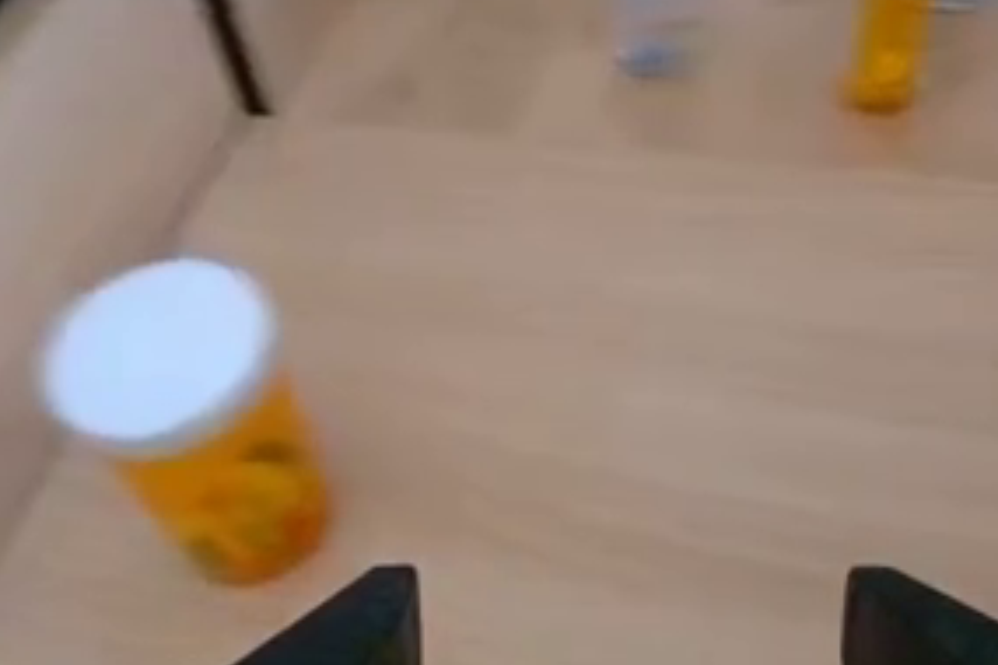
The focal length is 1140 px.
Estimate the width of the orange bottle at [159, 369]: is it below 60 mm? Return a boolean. True
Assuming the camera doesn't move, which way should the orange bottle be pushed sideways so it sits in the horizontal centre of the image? right
